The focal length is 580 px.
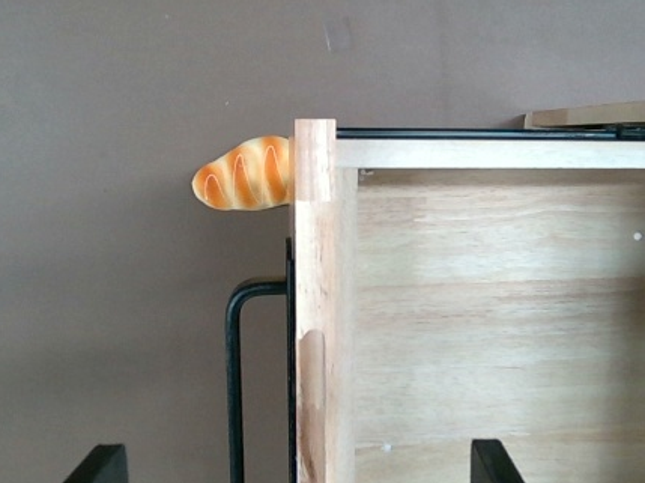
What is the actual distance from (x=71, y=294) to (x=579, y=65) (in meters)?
0.53

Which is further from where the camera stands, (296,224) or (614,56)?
(614,56)

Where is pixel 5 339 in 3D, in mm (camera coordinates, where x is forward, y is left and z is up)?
(545, 293, -90)

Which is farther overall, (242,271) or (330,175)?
(242,271)

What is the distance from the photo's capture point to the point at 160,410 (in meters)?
0.57

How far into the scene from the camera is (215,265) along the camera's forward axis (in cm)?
55.0

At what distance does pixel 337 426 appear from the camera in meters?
0.27

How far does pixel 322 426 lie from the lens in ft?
0.85

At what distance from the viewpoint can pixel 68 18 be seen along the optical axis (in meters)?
0.50

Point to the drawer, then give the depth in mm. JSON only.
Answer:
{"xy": [528, 306], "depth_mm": 362}

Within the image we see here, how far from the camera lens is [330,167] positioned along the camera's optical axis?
23.6cm

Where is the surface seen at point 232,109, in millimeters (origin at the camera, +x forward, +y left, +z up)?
(528, 81, 119)

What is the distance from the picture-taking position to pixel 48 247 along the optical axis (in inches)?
21.03

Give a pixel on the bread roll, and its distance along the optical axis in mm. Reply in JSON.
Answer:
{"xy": [244, 172], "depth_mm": 504}

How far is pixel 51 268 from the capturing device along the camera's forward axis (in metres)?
0.54

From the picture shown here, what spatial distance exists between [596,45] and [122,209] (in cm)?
47.1

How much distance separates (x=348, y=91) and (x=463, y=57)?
11.3 centimetres

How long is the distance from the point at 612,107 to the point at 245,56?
0.30 metres

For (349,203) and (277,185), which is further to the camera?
(277,185)
